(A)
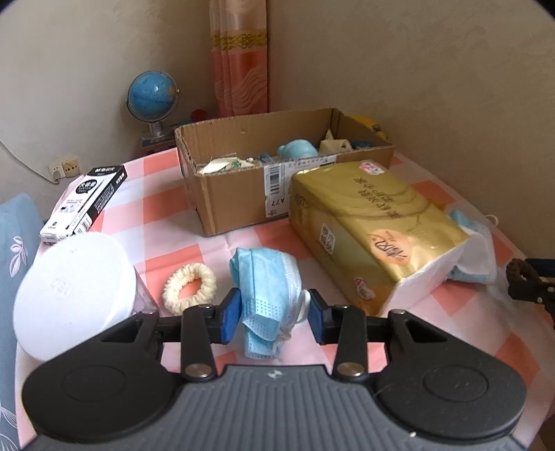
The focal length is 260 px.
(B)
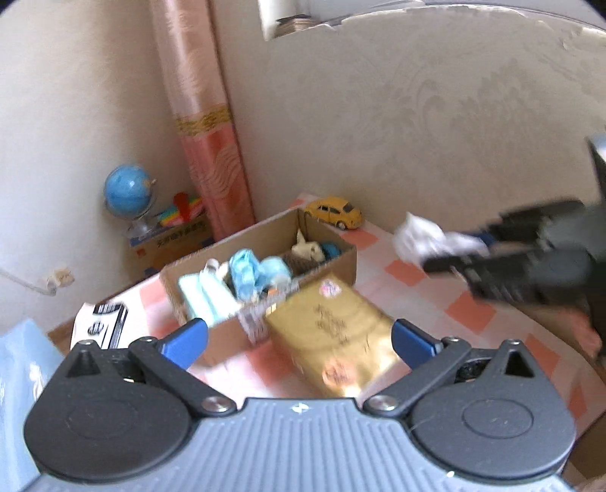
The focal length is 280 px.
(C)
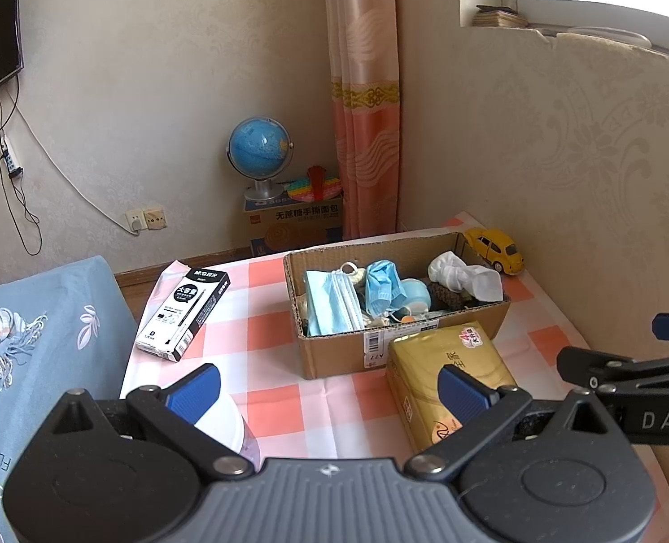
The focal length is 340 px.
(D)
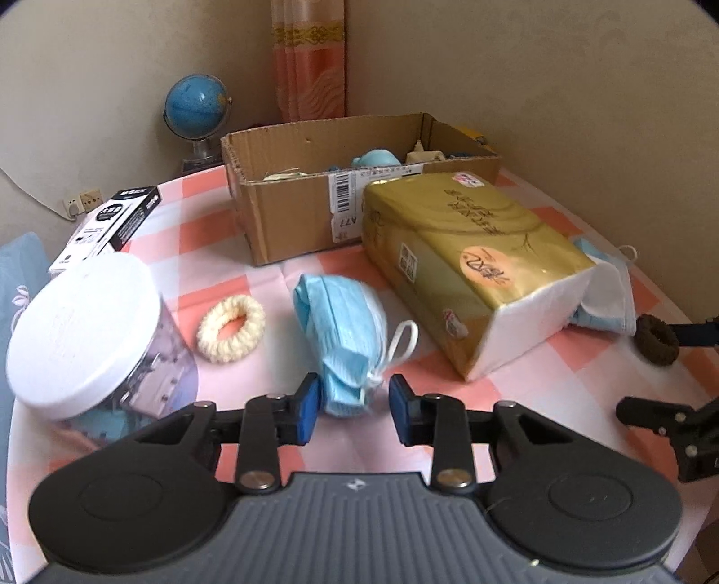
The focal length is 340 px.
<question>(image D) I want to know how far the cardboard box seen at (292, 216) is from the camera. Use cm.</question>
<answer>The distance between the lens and the cardboard box seen at (292, 216) is 22.4 centimeters.</answer>
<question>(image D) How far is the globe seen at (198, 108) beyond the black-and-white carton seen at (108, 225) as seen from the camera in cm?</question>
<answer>The difference in camera distance, the globe seen at (198, 108) minus the black-and-white carton seen at (108, 225), is 50.8 centimeters.</answer>
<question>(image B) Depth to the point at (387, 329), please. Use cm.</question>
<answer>Seen from the camera, the point at (387, 329) lies at a depth of 24.8 centimeters.</answer>
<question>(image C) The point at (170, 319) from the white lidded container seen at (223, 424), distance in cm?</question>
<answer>The 3D distance between the point at (170, 319) and the white lidded container seen at (223, 424) comes to 21.4 centimeters.</answer>
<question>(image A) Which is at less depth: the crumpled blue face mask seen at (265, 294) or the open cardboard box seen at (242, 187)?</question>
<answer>Out of the crumpled blue face mask seen at (265, 294) and the open cardboard box seen at (242, 187), closest to the camera is the crumpled blue face mask.</answer>
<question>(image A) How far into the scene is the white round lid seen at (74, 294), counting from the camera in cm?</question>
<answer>The white round lid seen at (74, 294) has a depth from the camera of 11.3 centimeters.</answer>
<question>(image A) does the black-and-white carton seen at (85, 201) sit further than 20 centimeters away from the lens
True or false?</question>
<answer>True</answer>
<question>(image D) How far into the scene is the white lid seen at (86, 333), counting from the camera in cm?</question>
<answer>The white lid seen at (86, 333) lies at roughly 11.2 centimeters from the camera.</answer>
